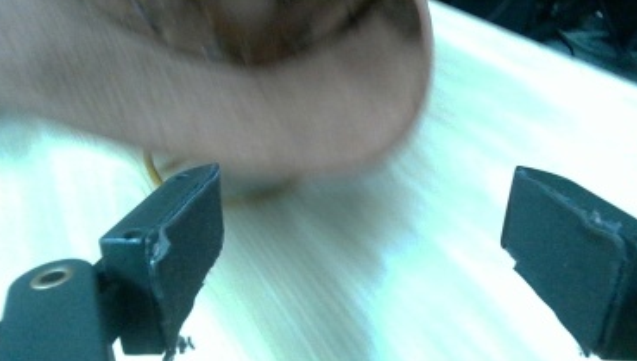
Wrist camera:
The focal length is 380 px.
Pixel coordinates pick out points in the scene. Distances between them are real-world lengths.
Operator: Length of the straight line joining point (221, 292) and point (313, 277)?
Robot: 5.9 cm
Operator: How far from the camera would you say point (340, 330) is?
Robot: 22.2 cm
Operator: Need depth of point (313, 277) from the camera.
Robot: 24.7 cm
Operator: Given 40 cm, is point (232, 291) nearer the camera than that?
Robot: yes
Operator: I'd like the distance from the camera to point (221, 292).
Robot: 24.1 cm
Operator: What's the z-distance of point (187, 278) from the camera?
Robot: 7.9 cm
